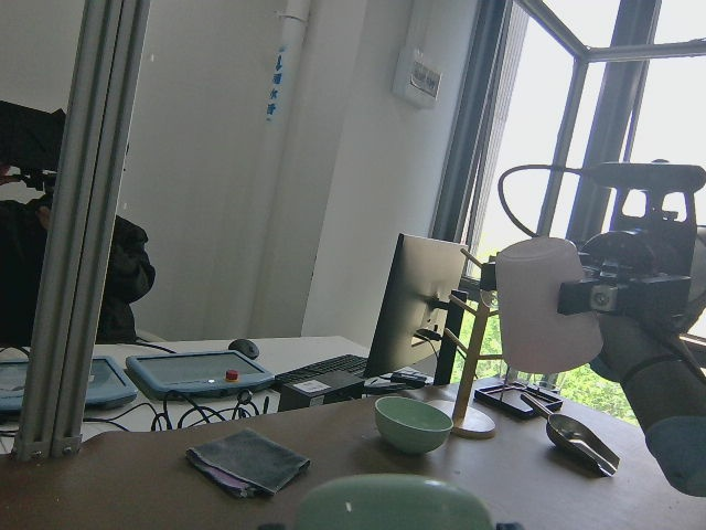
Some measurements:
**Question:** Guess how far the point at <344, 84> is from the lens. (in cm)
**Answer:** approx. 248.1 centimetres

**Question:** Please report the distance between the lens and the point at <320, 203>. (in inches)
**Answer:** approx. 100.7 inches

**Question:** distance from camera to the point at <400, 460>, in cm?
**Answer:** approx. 80.3 centimetres

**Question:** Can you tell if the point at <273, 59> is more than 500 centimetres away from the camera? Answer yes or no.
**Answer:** no

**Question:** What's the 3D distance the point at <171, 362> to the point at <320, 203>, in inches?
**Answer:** approx. 57.1 inches

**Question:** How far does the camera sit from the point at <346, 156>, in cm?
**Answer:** approx. 256.4 centimetres

